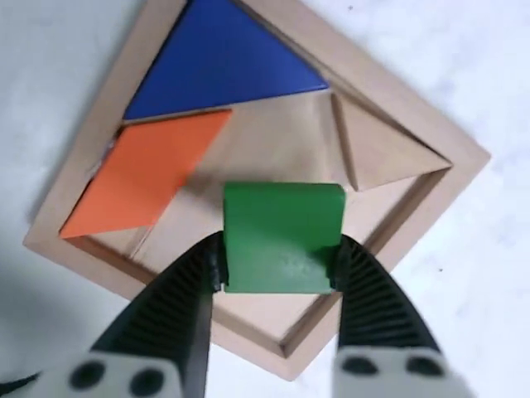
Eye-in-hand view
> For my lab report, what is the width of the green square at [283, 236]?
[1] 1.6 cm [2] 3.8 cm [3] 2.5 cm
[2] 3.8 cm
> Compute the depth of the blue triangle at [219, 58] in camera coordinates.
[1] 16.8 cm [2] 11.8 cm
[2] 11.8 cm
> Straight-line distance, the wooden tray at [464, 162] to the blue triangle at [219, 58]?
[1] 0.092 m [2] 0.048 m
[1] 0.092 m
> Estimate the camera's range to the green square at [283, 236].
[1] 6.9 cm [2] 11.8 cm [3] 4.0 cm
[2] 11.8 cm
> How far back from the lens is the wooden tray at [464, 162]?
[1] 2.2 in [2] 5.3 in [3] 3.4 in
[2] 5.3 in
